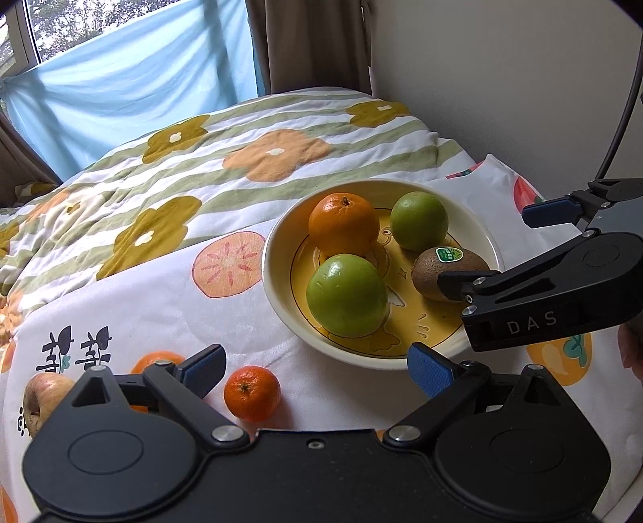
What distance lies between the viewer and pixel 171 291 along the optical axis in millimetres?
273

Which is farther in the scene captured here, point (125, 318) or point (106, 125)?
point (106, 125)

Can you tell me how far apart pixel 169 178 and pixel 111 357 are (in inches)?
26.67

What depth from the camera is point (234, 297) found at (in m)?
0.260

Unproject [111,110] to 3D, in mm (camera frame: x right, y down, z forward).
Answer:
(-994, -819, 1022)

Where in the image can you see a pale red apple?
[44, 394]

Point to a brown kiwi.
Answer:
[442, 266]

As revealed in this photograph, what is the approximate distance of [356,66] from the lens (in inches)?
44.98

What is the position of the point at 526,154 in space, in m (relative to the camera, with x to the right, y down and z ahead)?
(0.601, -0.357, 0.647)

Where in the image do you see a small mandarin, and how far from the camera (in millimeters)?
[252, 393], 177 millimeters

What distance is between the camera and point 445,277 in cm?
17.4

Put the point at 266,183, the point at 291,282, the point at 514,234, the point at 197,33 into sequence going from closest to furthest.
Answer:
the point at 291,282 < the point at 514,234 < the point at 266,183 < the point at 197,33

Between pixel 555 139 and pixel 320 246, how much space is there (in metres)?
0.752

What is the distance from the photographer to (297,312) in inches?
8.97

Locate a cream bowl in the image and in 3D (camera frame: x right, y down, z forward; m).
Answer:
(273, 241), at (-0.036, -0.032, 0.251)

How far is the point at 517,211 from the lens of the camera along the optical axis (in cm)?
29.4

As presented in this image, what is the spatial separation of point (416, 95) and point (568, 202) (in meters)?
1.096

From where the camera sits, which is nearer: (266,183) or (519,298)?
(519,298)

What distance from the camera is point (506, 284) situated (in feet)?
0.375

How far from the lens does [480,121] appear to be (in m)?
0.755

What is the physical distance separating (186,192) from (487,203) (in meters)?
0.671

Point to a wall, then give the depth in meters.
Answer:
(502, 81), 0.588 meters

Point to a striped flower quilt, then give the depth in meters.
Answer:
(241,161), 0.753 meters
